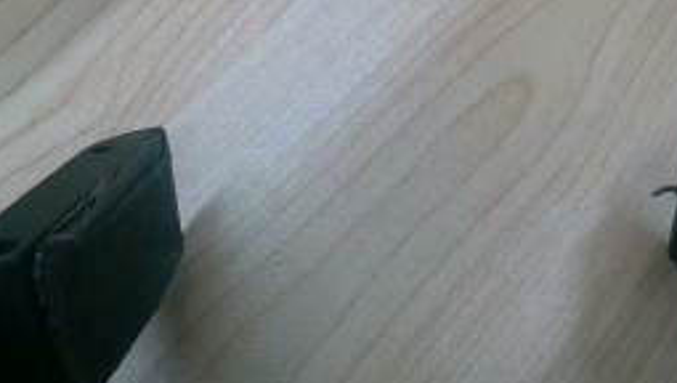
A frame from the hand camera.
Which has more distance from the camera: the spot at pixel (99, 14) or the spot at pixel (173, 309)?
the spot at pixel (99, 14)
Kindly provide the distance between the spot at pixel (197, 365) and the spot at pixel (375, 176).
about 4.3 centimeters
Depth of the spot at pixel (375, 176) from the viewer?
about 10.5 centimeters
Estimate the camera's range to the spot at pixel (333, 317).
about 9.7 centimeters
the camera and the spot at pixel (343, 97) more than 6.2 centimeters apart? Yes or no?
yes
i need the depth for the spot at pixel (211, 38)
about 11.8 centimeters
